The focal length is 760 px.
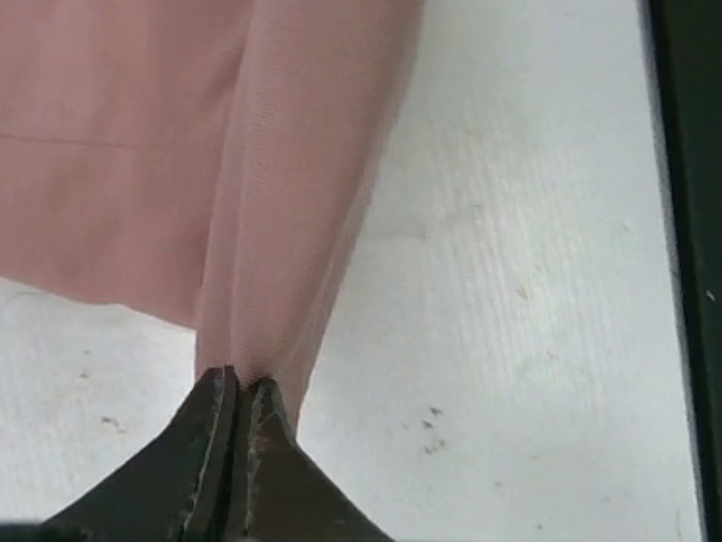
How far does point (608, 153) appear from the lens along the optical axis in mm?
354

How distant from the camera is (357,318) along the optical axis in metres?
0.35

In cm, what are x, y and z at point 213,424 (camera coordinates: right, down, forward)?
(-2.2, 2.3, 11.0)

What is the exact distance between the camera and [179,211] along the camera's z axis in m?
0.34

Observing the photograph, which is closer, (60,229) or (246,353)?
(246,353)

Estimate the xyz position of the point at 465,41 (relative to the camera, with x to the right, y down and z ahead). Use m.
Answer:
(0.045, -0.100, 0.344)

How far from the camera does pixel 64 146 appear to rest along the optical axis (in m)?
0.33

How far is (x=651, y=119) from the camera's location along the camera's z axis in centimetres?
35.4

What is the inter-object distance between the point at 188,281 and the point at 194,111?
0.08m

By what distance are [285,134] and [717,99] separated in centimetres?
23.4

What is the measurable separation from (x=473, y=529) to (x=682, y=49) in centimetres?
23.5

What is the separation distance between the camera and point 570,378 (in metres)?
0.36

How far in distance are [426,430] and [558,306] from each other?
8.2 cm

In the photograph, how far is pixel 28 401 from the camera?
34.2cm

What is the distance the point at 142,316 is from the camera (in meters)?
0.34

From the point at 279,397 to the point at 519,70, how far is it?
10.14 inches

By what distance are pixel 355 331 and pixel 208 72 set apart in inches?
5.25

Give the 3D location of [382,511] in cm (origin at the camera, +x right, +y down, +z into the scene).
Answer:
(1.0, 11.5, 36.1)

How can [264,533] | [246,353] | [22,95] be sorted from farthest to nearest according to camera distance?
[22,95]
[246,353]
[264,533]

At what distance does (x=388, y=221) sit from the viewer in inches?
13.70

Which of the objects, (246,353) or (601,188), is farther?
(601,188)

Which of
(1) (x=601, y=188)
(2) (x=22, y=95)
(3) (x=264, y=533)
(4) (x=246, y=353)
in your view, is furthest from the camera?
(1) (x=601, y=188)
